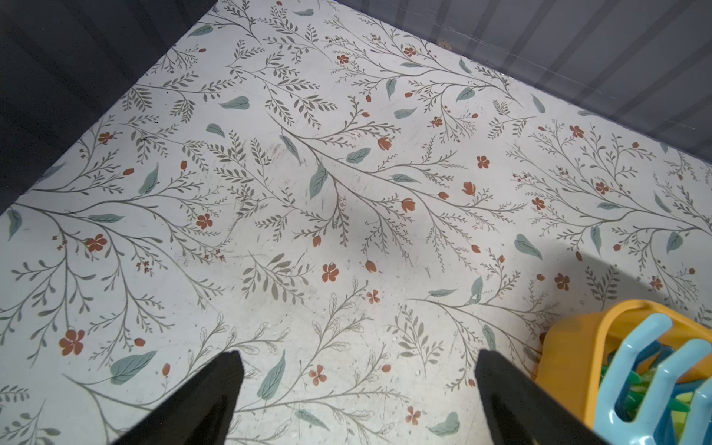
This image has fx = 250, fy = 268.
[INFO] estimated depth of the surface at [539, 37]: 32 centimetres
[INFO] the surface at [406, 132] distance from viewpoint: 29 centimetres
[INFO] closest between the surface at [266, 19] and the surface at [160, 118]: The surface at [160, 118]
